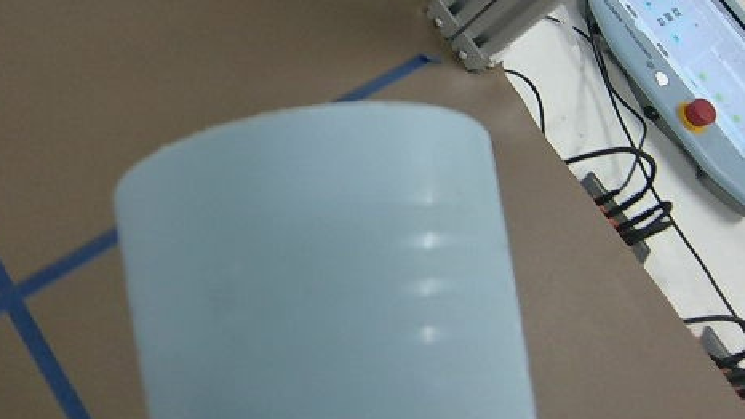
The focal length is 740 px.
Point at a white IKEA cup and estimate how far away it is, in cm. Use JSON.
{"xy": [320, 274], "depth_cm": 10.4}
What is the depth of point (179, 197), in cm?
11.5
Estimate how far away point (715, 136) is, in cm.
77.6
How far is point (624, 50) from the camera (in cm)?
78.7
